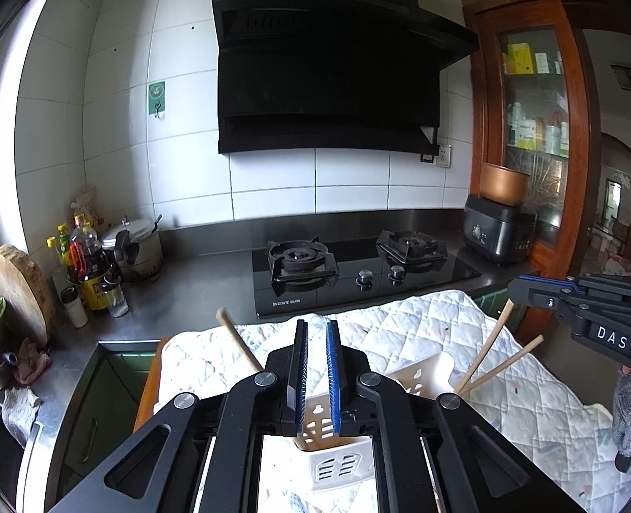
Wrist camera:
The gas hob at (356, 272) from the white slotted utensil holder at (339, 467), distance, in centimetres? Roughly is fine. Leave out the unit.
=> 64
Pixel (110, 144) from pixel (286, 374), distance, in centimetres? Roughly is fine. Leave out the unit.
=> 113
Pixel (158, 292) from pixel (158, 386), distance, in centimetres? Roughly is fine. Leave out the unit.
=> 40
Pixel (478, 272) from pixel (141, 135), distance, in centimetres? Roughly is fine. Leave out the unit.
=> 133
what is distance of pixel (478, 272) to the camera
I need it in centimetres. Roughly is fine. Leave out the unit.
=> 79
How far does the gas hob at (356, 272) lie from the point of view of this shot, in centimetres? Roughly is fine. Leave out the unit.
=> 81
